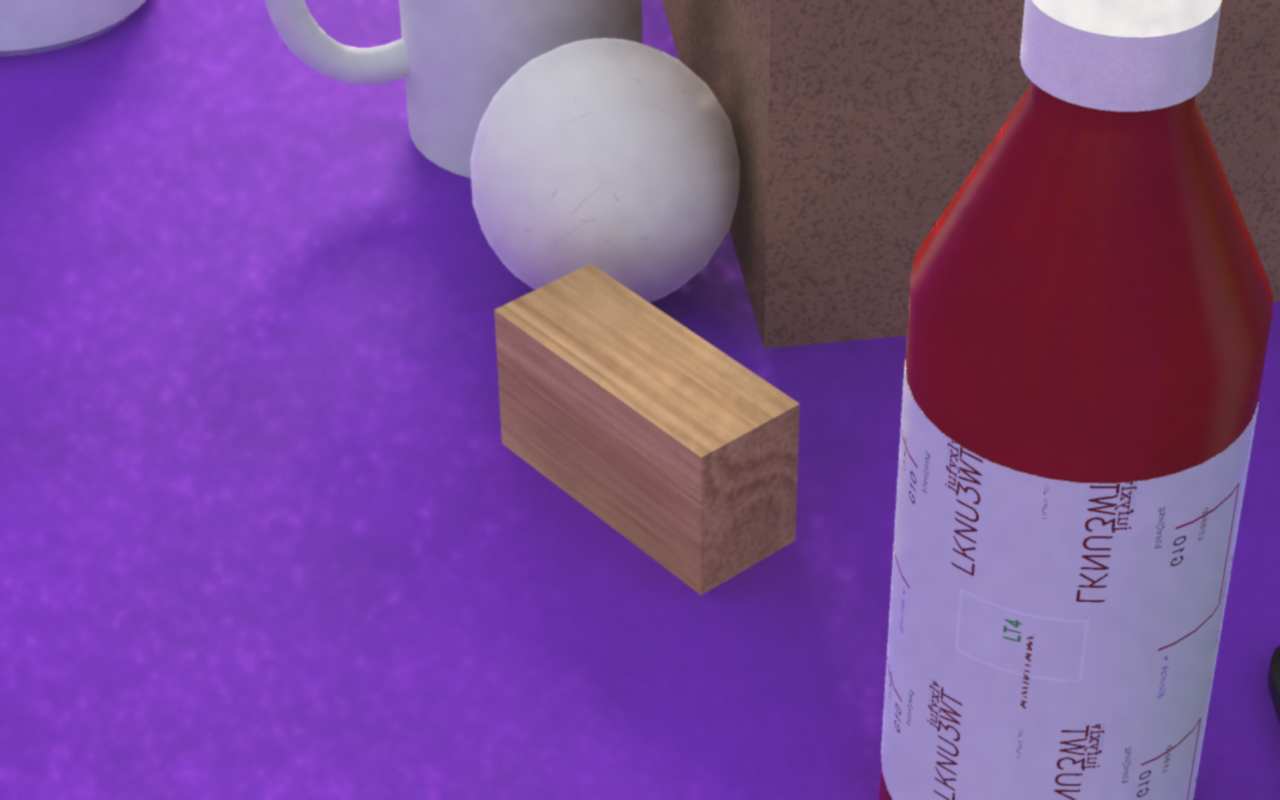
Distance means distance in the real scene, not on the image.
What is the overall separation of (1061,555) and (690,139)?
0.693 ft

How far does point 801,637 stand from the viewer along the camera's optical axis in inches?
22.05

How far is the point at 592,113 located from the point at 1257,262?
0.220 meters

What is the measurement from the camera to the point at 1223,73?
61.3 centimetres

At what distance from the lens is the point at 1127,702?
0.458 m

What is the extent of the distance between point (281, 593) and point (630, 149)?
0.436 ft

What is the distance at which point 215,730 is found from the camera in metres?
0.540

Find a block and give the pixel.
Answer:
(648,426)

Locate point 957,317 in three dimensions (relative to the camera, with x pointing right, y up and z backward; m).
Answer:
(0.052, 0.013, -0.425)

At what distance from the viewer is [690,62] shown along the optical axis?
73.2cm

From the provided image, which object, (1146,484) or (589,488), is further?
(589,488)

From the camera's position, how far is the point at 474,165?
0.635 meters

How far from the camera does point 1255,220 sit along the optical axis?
0.640 metres

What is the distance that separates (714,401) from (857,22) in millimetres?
96

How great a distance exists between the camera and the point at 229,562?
582mm

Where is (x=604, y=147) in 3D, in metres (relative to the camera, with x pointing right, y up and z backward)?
(-0.008, 0.059, -0.612)

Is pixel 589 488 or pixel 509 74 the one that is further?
pixel 509 74

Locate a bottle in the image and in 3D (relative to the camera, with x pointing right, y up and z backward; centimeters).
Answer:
[1075, 429], at (7.0, -0.5, -42.1)

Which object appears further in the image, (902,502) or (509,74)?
(509,74)
